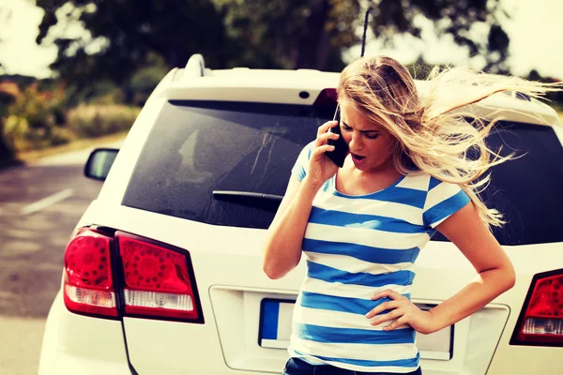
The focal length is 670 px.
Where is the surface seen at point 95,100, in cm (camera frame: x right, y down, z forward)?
(-1282, -598, 4625)

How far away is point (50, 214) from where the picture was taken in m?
10.4

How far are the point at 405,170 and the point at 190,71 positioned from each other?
1349mm

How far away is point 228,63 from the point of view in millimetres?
32750

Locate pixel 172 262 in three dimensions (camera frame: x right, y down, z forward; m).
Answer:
(-0.36, 0.24, 2.19)

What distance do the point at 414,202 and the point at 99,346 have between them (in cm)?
118

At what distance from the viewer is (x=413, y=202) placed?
1.72m

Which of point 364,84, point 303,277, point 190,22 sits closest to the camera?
point 364,84

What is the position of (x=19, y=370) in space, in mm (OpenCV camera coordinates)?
(-1580, 1105, 4047)

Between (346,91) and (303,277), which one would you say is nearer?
(346,91)

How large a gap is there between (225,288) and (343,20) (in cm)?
2074

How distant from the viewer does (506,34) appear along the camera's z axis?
23156 millimetres

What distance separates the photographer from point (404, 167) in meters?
1.74

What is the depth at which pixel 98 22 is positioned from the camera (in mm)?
28859

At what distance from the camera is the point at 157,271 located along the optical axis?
2193mm

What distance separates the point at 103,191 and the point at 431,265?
118 cm

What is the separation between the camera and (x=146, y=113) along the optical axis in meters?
2.62

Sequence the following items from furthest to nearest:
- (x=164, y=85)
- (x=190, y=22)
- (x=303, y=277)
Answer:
1. (x=190, y=22)
2. (x=164, y=85)
3. (x=303, y=277)

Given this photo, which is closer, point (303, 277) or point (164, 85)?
point (303, 277)

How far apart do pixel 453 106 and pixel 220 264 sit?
0.89 metres

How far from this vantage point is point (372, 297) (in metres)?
1.73

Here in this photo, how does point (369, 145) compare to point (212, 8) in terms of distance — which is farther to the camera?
point (212, 8)

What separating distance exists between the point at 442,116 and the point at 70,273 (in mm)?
1345
